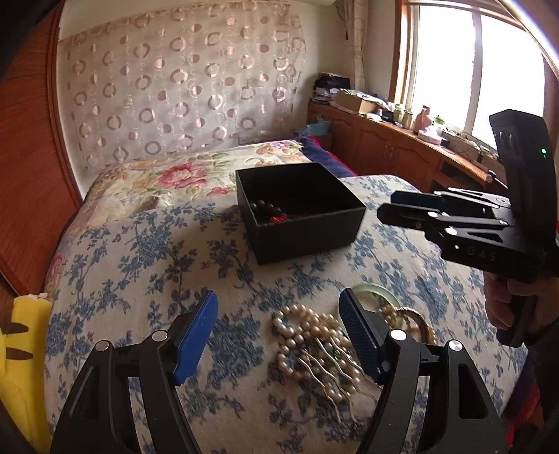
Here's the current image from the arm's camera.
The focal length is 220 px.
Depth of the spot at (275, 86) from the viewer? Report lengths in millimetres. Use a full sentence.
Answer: The spot at (275, 86) lies at roughly 1694 mm from the camera.
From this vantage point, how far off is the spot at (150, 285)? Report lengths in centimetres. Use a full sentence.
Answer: Seen from the camera, the spot at (150, 285) lies at a depth of 20.3 cm.
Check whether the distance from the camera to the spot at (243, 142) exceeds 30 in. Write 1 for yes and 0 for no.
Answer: 1
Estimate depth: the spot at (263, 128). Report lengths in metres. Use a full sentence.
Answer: From the viewpoint of this photo, the spot at (263, 128) is 1.944 m away.
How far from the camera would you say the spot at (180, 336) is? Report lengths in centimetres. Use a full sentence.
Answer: From the lens, the spot at (180, 336) is about 7.2 cm away.
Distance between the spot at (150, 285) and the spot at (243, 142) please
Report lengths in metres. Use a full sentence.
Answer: The direct distance between the spot at (150, 285) and the spot at (243, 142) works out to 2.074 m.
